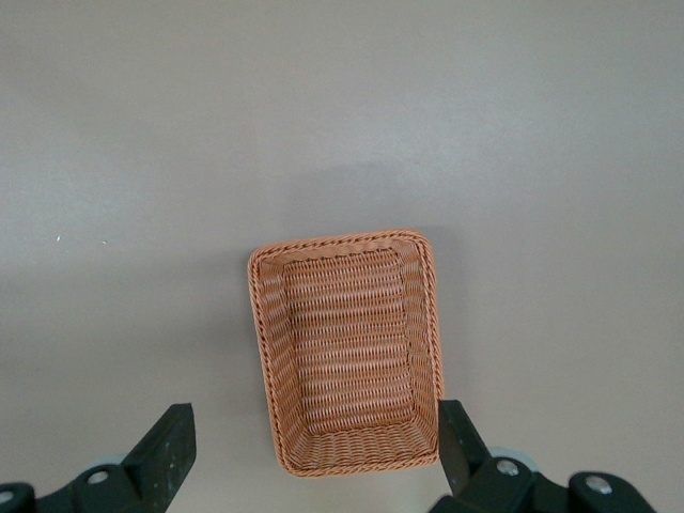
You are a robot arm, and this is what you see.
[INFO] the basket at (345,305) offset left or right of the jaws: Right 0.016m
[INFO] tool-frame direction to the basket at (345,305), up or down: Down
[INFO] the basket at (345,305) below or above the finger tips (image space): Above
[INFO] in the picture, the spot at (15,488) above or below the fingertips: Below
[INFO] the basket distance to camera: 0.604m
